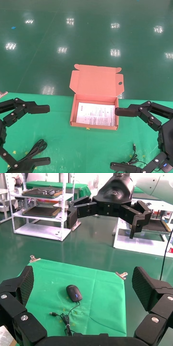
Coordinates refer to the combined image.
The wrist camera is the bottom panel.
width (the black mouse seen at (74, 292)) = 56 millimeters.
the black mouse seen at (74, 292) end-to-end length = 83 millimeters.
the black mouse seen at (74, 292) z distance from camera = 718 millimeters.
